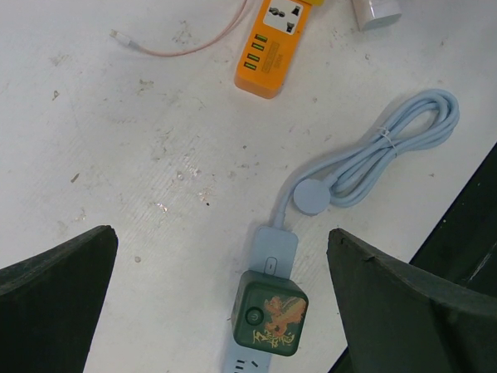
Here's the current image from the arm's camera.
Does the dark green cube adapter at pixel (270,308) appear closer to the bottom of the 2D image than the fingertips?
yes
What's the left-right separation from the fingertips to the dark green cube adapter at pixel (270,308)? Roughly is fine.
4cm right
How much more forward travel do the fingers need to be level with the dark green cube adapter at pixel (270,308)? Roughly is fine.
roughly 4cm
